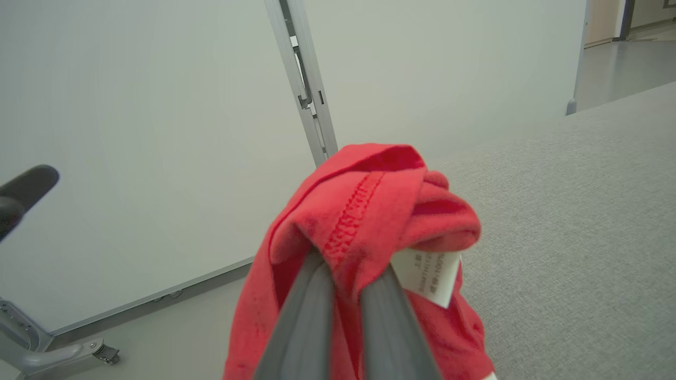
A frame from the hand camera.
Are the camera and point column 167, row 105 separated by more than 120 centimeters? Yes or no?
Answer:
No.
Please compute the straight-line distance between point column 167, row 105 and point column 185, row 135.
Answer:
About 7.8 centimeters.
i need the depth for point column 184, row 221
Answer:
About 71.8 centimeters.
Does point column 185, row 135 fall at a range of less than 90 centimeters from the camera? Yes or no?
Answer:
Yes.
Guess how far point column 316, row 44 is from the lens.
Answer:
About 64.2 centimeters.
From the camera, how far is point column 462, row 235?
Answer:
About 9.4 centimeters.
